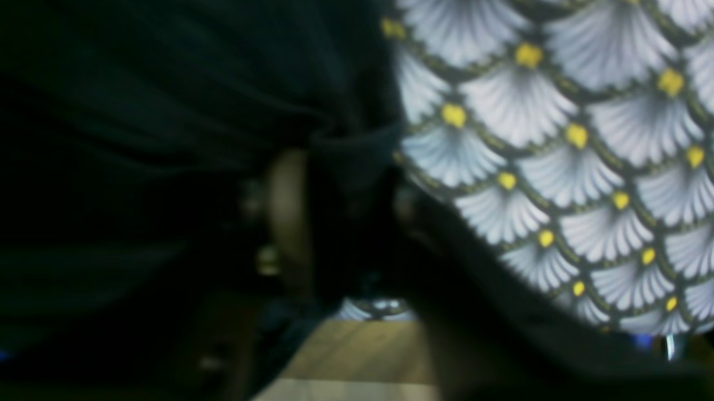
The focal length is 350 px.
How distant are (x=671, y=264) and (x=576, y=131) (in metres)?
0.07

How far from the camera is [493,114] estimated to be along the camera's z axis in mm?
107

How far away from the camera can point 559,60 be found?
99 millimetres

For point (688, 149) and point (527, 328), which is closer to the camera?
point (527, 328)

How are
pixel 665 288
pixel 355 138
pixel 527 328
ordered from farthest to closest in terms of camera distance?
1. pixel 665 288
2. pixel 355 138
3. pixel 527 328

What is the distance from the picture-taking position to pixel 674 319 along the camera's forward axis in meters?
0.15

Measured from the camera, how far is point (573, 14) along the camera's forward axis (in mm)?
94

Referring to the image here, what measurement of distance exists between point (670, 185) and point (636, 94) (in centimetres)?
3.6

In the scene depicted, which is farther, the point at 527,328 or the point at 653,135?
the point at 653,135

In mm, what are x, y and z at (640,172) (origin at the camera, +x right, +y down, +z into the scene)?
(90, -9, 116)

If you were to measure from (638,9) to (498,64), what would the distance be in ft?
0.12

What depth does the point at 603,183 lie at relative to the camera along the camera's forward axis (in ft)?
0.39

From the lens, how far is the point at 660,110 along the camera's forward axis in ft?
0.35

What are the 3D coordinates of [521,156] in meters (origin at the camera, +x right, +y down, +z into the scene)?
(0.051, -0.014, 0.113)

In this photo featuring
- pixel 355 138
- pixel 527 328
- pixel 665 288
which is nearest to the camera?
pixel 527 328

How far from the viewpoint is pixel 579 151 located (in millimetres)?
112

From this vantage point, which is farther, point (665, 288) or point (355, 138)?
point (665, 288)

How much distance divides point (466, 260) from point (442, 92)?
54 millimetres

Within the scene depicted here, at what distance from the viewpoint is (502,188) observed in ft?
0.39

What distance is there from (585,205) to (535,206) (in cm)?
1.6

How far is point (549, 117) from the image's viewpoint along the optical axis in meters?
0.11

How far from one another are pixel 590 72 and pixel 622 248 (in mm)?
67

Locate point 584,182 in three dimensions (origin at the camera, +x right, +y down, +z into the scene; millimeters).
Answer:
(73, -6, 117)
